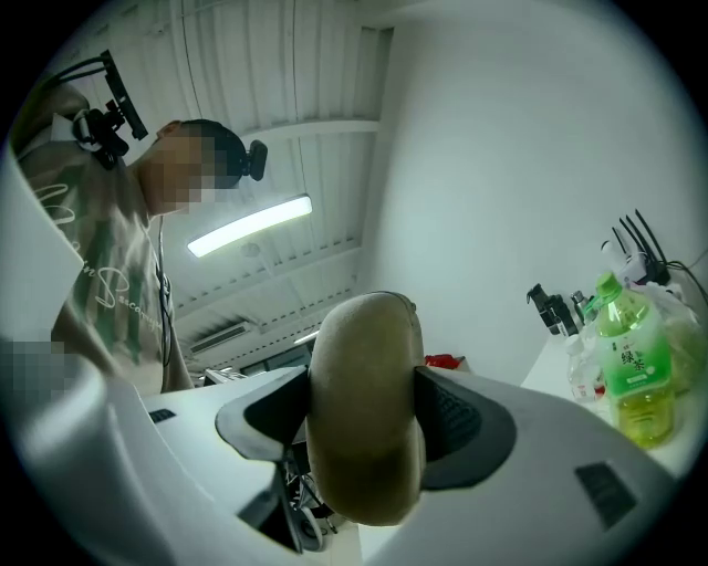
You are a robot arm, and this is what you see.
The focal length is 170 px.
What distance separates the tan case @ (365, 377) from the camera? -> Approximately 7.6 cm.
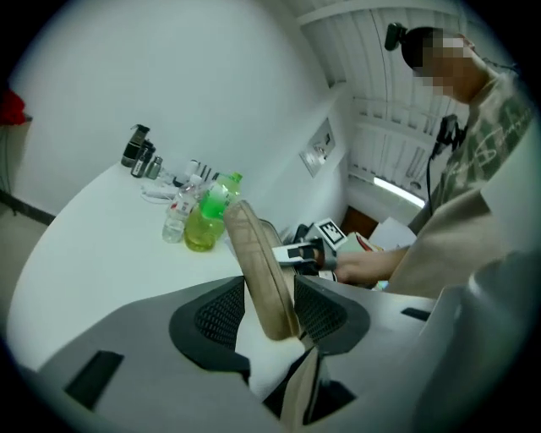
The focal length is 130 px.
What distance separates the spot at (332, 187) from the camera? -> Approximately 270.8 cm.
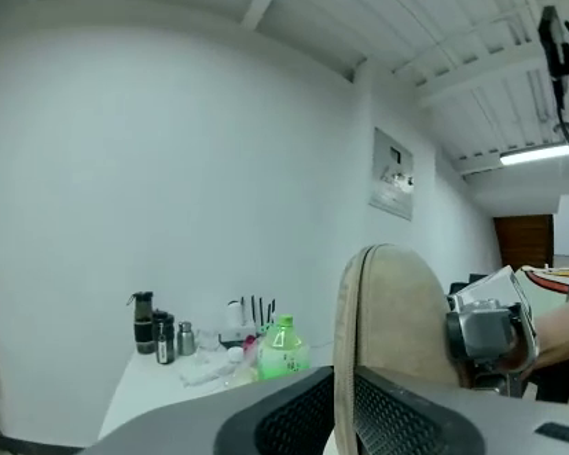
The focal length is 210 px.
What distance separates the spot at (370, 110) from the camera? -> Approximately 132.8 cm.
